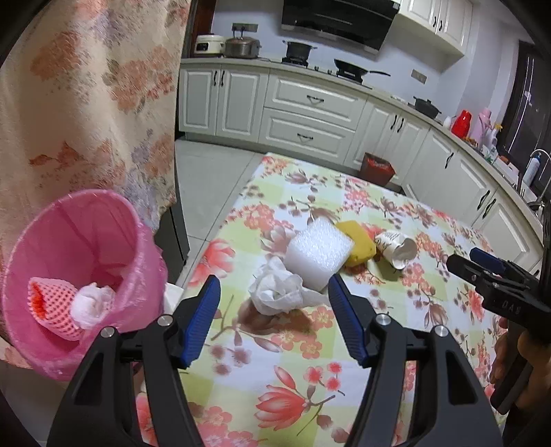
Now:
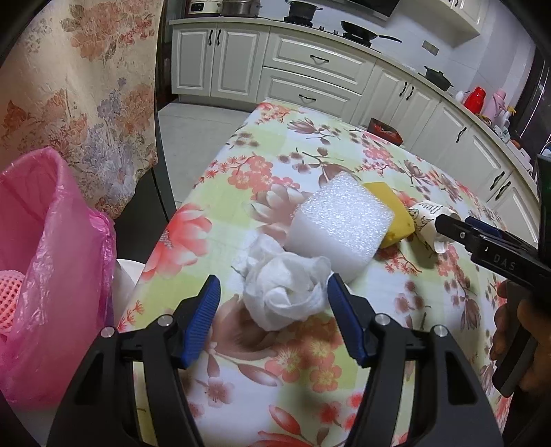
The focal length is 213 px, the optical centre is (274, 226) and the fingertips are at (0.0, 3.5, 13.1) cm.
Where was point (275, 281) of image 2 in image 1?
[268, 286]
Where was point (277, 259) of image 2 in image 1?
[271, 274]
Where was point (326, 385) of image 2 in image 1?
[312, 354]
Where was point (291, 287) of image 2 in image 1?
[276, 290]
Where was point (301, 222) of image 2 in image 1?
[291, 251]
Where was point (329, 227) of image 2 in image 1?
[308, 253]
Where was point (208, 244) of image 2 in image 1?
[234, 265]
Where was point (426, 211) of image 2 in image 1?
[386, 239]
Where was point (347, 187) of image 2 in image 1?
[321, 227]
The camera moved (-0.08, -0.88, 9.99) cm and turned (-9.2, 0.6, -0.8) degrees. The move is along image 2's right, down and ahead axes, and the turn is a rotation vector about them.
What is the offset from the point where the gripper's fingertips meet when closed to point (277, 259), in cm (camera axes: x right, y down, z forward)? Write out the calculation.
Match in image 1: (271, 274)
Lens distortion: too large to triangulate
Depth by eye ≈ 12.5 cm
Right of the camera = (x - centre x) · depth / focal length = (277 - 274) · 12.5 / 213 = 0.2 cm
Down from the camera = (y - centre y) · depth / focal length = (259 - 226) · 12.5 / 213 = 1.9 cm
From the fingertips = (right, down, depth) - fingertips = (0.2, 1.9, 12.5) - (0.0, 3.5, 13.1) = (0.2, -1.6, -0.6) cm
Would closing now pinch that exact spot? maybe
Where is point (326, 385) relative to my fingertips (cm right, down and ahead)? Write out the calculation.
Match in image 1: (312, 354)
Lens distortion: too large to triangulate
Depth by eye ≈ 11.8 cm
Right of the camera ≈ 3.8 cm
Down from the camera ≈ 11.5 cm
From the fingertips = (right, down, depth) - fingertips = (3.8, 11.5, 11.8) - (0.0, 3.5, 13.1) = (3.8, 8.0, -1.3) cm
Would closing now pinch that exact spot? no
